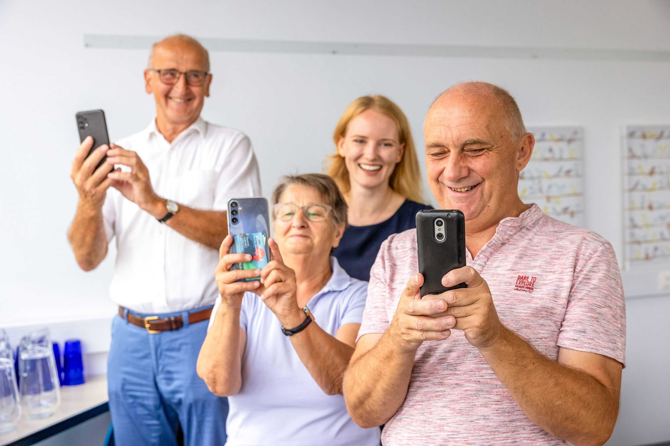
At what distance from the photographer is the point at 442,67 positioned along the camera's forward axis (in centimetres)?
299

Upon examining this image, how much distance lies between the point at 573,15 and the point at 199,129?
2.32m

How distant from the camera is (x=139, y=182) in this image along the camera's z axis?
5.87 ft

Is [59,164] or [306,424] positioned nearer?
[306,424]

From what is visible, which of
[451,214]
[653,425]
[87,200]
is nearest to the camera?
[451,214]

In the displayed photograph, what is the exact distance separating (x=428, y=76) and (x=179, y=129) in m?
1.46

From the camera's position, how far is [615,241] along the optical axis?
3.25 meters

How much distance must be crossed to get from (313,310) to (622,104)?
2636mm

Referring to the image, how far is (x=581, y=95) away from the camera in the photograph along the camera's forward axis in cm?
321

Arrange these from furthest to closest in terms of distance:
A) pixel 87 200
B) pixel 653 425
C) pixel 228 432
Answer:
1. pixel 653 425
2. pixel 87 200
3. pixel 228 432

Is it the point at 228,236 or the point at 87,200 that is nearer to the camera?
the point at 228,236

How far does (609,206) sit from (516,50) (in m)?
1.09

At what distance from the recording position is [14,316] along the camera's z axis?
2.52 m

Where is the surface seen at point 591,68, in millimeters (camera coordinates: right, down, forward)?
(1513, -912, 3215)

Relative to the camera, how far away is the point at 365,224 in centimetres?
217

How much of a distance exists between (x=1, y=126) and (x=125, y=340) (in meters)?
1.26

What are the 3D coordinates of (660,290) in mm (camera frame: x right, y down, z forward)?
(1949, 404, 3260)

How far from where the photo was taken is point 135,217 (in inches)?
81.7

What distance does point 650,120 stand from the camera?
10.9 feet

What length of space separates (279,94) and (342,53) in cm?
40

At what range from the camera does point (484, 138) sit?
1.24 m

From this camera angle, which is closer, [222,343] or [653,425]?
[222,343]

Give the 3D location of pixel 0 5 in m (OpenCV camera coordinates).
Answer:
(-1.50, -0.97, 2.44)
